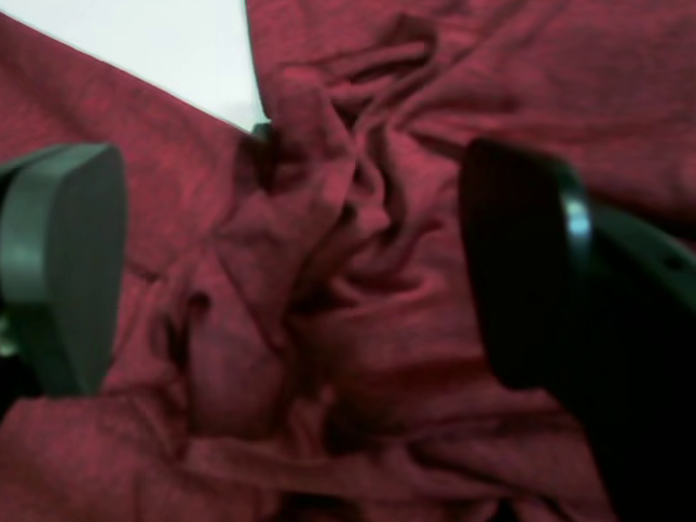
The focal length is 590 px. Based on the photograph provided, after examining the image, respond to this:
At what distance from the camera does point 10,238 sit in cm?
6.8

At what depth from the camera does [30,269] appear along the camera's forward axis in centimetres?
6.9

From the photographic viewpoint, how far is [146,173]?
0.19m

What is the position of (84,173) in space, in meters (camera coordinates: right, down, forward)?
(-0.038, -0.013, 0.081)

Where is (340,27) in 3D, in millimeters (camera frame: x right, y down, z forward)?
(-3, -78, 193)

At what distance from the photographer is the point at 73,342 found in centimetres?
7.9

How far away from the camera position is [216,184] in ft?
0.64

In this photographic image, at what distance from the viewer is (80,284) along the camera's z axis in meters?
0.08

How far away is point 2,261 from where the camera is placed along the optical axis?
0.07 meters

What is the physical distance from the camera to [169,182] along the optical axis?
194 millimetres

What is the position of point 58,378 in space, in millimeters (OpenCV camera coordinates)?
(-40, 16, 79)

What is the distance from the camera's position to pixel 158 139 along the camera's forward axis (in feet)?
0.64
